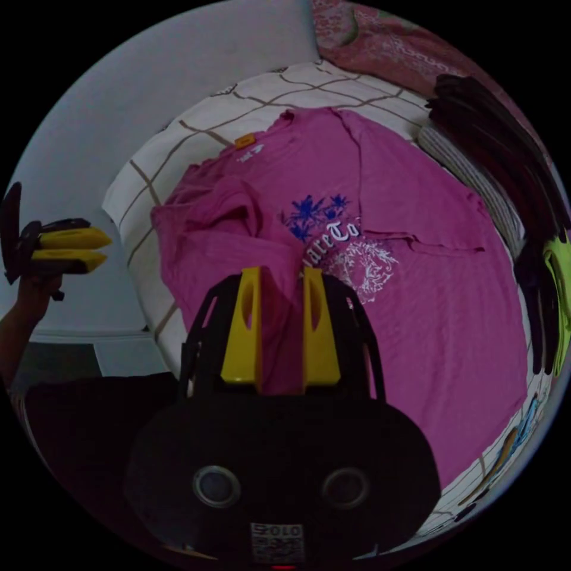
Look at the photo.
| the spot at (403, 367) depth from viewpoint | 7.3 inches. |
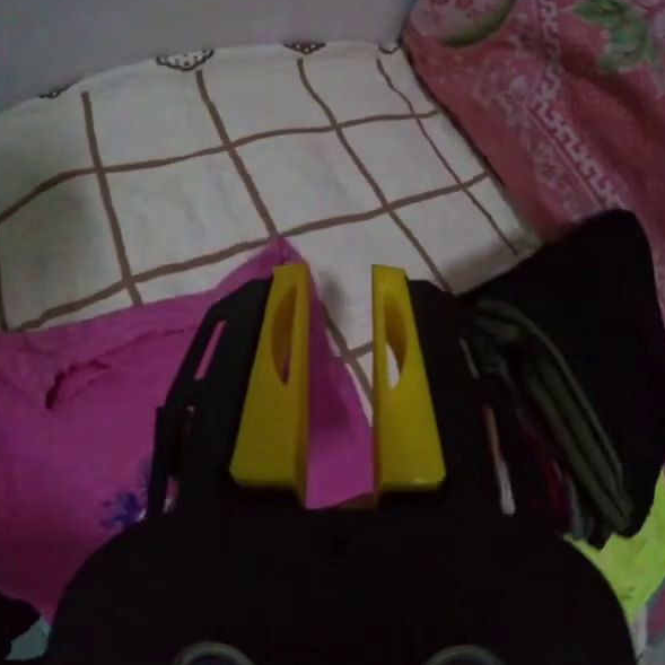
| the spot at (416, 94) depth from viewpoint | 26.2 inches. |
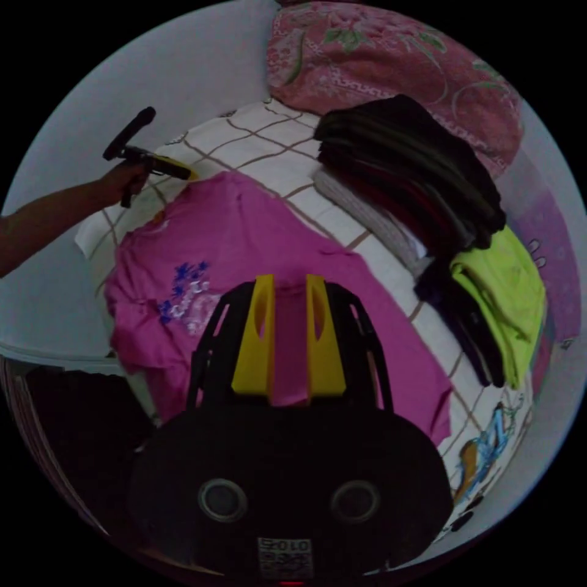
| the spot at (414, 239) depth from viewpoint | 13.1 inches. |
